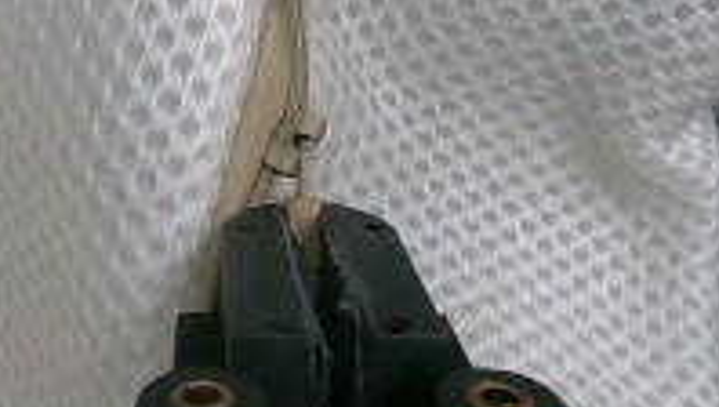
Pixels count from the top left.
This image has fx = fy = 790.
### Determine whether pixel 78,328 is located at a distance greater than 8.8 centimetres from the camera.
Yes.

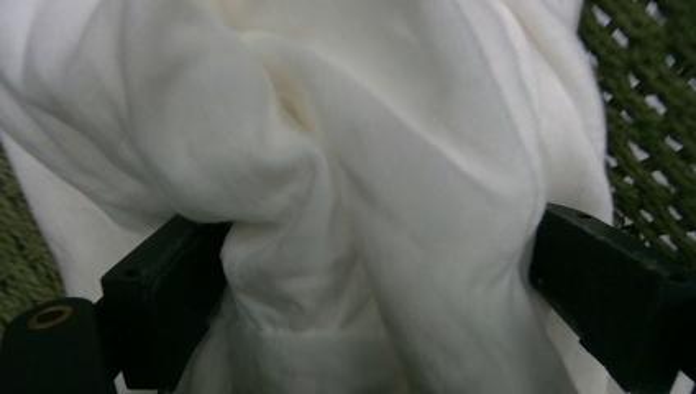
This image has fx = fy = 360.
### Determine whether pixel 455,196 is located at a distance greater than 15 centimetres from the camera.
No.

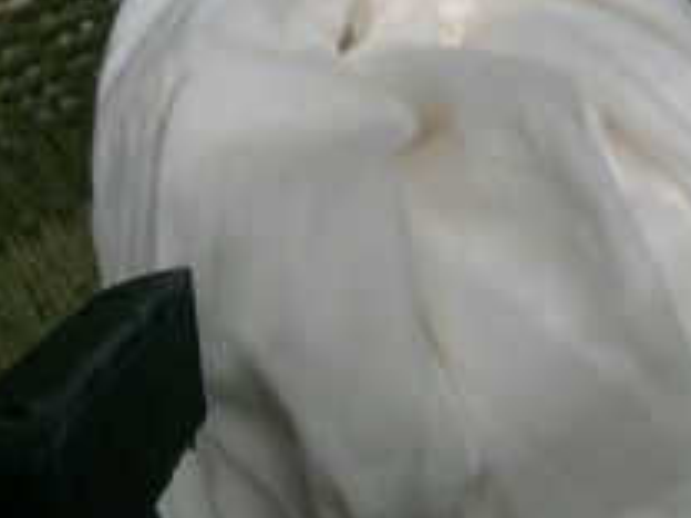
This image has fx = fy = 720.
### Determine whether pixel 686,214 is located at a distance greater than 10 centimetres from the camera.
Yes.

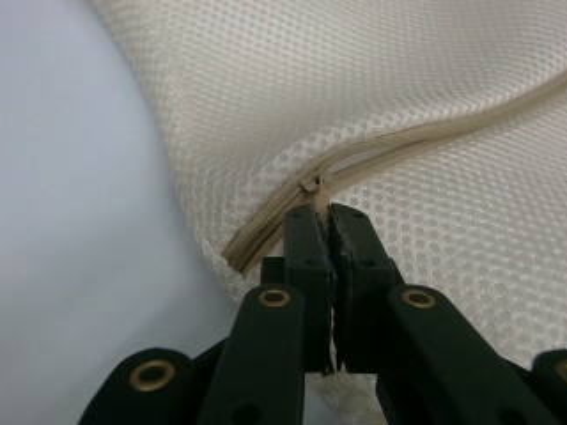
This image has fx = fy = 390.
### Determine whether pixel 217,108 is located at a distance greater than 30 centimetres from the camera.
No.

